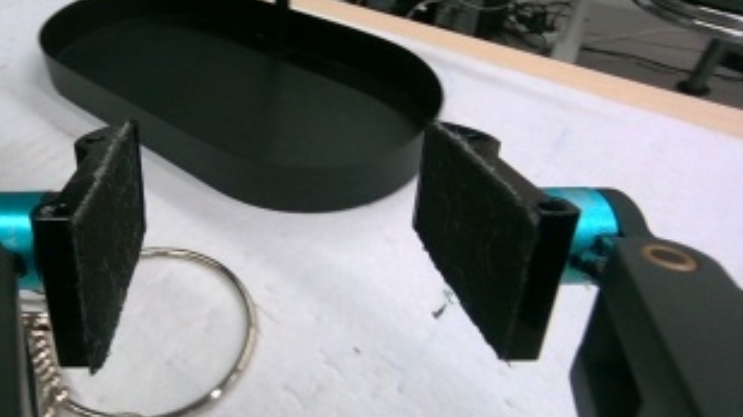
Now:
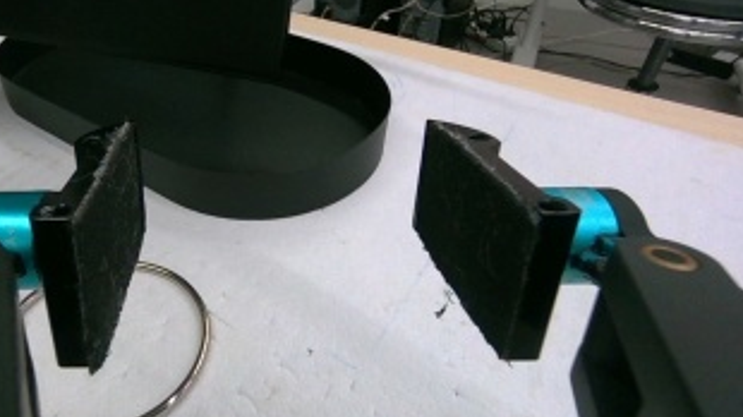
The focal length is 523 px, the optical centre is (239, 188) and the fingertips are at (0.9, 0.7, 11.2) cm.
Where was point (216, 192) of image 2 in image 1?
[262, 183]
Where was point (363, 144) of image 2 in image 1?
[415, 141]
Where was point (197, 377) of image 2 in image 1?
[242, 370]
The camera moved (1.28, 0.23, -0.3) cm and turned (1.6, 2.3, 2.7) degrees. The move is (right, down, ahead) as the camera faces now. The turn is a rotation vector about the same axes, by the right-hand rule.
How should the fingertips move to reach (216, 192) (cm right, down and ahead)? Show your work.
Match in image 1: (262, 183)
Lens distortion: small
With the camera's turn undone = (262, 183) rotated by (-1.6, -2.3, -2.7) degrees = (241, 197)
Parallax in x = 241 - 216 = 25 px
Pixels from centre = 241 - 239 = 2 px
Depth = (focal length × move right - pixels from centre × move ahead) / parallax = (523 × 1.28 - 2 × (-0.3)) / 25 = (669.44 - (-0.6)) / 25 = 670.04 / 25 = 26.8 cm
Right of the camera = (x - centre x) × depth / focal length = (216 - 239) × 26.8 / 523 = -1.2 cm
Down from the camera = (y - centre y) × depth / focal length = (192 - 188) × 26.8 / 523 = 0.2 cm
Offset = (right, down, depth) - fingertips = (-1.2, 0.2, 26.8) - (0.9, 0.7, 11.2) = (-2.1, -0.5, 15.6) cm
Would the fingertips close on that exact spot? no
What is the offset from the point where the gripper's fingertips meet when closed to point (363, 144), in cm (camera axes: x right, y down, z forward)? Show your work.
Match in image 1: (415, 141)
Lens distortion: small
With the camera's turn undone = (415, 141) rotated by (-1.6, -2.3, -2.7) degrees = (390, 149)
Parallax in x = 390 - 363 = 27 px
Pixels from centre = 390 - 239 = 151 px
Depth = (focal length × move right - pixels from centre × move ahead) / parallax = (523 × 1.28 - 151 × (-0.3)) / 27 = (669.44 - (-45.3)) / 27 = 714.74 / 27 = 26.5 cm
Right of the camera = (x - centre x) × depth / focal length = (363 - 239) × 26.5 / 523 = 6.3 cm
Down from the camera = (y - centre y) × depth / focal length = (144 - 188) × 26.5 / 523 = -2.2 cm
Offset = (right, down, depth) - fingertips = (6.3, -2.2, 26.5) - (0.9, 0.7, 11.2) = (5.4, -2.9, 15.3) cm
Would the fingertips close on that exact spot? no
